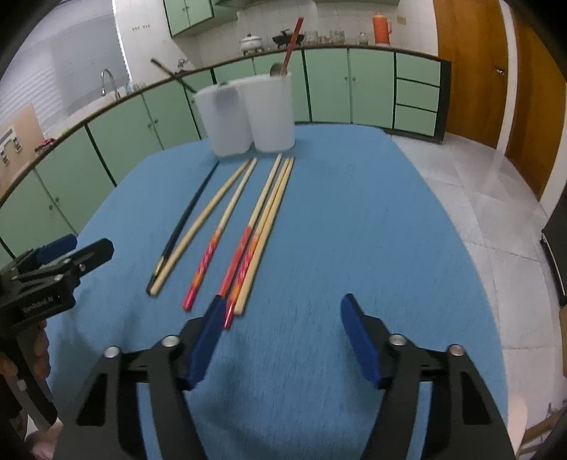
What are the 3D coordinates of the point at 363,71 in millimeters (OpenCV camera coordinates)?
(619, -1327, 1229)

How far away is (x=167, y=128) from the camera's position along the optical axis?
139.0 cm

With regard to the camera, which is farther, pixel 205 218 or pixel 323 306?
pixel 205 218

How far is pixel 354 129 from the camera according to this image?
14.47 inches

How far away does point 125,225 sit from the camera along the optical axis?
26.0 centimetres

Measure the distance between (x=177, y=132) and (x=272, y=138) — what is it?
165.0cm

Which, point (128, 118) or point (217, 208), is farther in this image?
point (128, 118)

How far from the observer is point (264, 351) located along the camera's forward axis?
5.12 inches

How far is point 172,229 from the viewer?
0.232 metres

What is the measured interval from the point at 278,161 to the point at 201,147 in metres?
0.220

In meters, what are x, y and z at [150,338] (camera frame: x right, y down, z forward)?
(-0.110, 0.080, 0.142)

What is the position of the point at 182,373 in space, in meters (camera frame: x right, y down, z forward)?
(-0.034, 0.045, 0.058)

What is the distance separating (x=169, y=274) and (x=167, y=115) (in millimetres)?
1753

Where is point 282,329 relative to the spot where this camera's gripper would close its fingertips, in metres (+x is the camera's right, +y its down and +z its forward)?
(-0.002, 0.024, 0.011)

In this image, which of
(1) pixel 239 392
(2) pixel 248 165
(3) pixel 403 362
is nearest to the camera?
(3) pixel 403 362

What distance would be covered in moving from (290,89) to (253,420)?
0.371m

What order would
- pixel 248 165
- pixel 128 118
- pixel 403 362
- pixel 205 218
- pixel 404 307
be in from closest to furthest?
pixel 403 362
pixel 404 307
pixel 205 218
pixel 248 165
pixel 128 118

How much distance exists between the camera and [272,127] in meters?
0.295

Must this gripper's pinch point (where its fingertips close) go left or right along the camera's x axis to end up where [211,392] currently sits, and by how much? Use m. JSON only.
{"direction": "left", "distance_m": 0.049}

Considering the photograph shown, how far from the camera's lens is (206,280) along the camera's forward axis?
17.7 centimetres

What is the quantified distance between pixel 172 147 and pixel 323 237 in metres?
1.778

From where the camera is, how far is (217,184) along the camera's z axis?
0.283 metres

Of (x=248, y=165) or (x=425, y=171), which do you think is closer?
(x=248, y=165)

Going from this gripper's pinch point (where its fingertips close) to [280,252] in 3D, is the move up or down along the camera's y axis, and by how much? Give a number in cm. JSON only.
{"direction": "up", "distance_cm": 2.7}

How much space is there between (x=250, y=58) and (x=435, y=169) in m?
1.774

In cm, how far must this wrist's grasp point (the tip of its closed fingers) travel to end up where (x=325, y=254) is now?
6.5

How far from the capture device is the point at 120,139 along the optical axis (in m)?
1.046
